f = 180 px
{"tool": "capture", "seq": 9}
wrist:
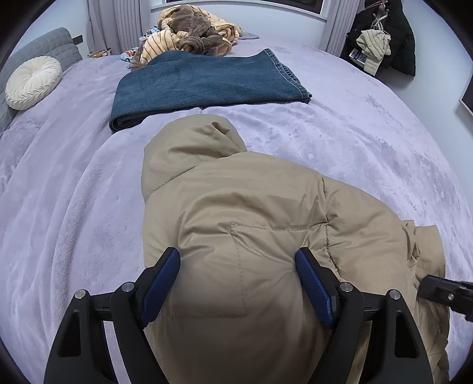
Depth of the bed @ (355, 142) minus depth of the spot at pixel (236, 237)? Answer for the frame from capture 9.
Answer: 17.4 centimeters.
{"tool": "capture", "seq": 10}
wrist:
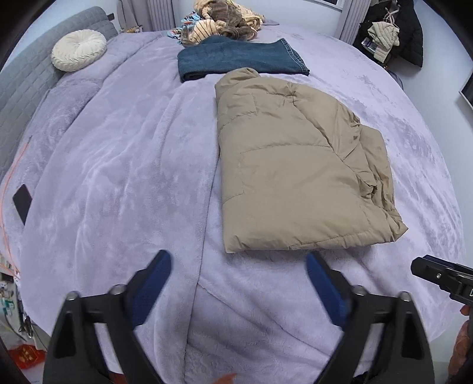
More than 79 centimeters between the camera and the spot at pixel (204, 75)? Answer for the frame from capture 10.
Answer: No.
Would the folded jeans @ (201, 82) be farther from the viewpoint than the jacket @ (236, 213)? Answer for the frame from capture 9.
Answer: Yes.
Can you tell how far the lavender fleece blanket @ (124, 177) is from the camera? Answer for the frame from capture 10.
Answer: 29.4 centimeters.
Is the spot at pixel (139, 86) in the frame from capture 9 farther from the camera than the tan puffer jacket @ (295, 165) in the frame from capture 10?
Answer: Yes.
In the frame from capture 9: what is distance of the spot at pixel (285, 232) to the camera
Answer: 11.1 centimeters.
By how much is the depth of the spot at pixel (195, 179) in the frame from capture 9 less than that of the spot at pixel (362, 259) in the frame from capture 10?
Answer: 13.6 centimeters.
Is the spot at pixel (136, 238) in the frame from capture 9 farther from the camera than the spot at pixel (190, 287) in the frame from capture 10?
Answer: No.
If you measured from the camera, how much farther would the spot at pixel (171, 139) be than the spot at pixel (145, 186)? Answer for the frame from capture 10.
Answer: 4.7 centimeters.
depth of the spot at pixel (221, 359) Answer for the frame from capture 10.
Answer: 18.7 centimeters.
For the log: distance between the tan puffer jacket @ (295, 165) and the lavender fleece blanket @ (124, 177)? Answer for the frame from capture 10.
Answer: 29.5 centimeters.
